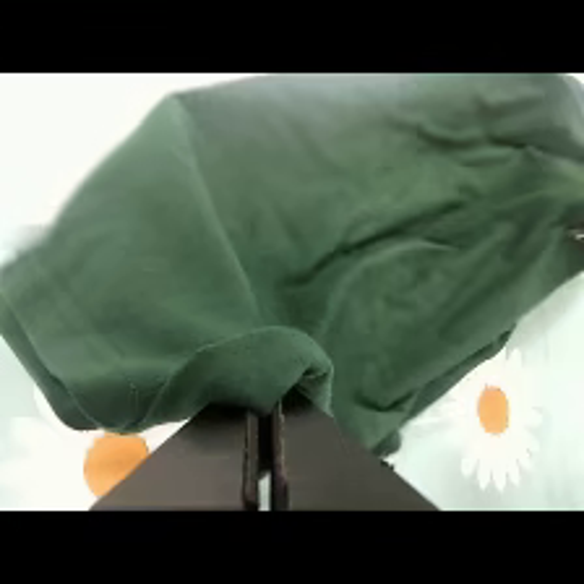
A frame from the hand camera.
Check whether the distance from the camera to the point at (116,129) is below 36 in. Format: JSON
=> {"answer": true}
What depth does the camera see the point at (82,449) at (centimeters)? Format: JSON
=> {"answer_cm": 33.5}
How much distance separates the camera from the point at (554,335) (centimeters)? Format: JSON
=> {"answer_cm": 56.8}
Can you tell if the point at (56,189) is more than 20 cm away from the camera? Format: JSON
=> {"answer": true}
